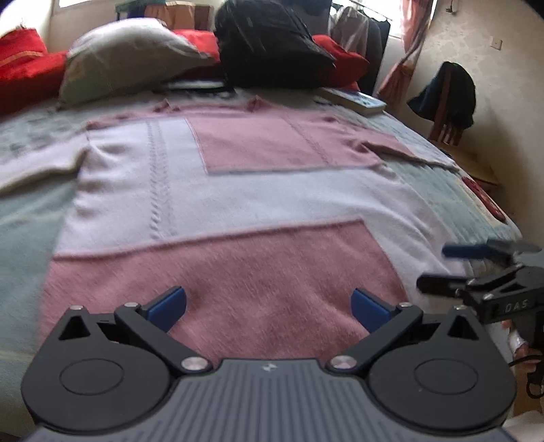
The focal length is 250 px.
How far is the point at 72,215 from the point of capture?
18.7 centimetres

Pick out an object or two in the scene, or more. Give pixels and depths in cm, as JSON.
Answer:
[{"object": "book", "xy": [357, 99], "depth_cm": 75.6}, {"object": "black backpack", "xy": [272, 44], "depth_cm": 54.6}, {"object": "grey pillow", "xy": [129, 57], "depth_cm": 47.9}]

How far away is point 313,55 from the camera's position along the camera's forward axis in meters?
0.60

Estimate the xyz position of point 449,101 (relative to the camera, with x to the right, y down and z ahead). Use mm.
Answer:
(961, -686, 969)

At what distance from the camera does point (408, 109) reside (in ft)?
5.51

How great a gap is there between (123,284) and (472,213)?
0.56 metres

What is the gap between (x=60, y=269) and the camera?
14.5cm

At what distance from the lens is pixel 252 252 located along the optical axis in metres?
0.20

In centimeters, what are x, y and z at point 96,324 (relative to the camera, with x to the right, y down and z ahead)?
(-6.2, 3.4, 7.1)

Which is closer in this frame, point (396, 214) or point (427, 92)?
point (396, 214)

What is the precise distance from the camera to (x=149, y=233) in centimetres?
19.4

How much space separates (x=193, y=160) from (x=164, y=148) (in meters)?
0.06

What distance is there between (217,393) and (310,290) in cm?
14.9

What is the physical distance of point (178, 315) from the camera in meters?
0.12

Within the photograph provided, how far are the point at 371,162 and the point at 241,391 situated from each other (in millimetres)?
388

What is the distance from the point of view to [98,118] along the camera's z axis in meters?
0.39

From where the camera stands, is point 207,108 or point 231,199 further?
point 207,108

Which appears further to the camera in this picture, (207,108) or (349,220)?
(207,108)
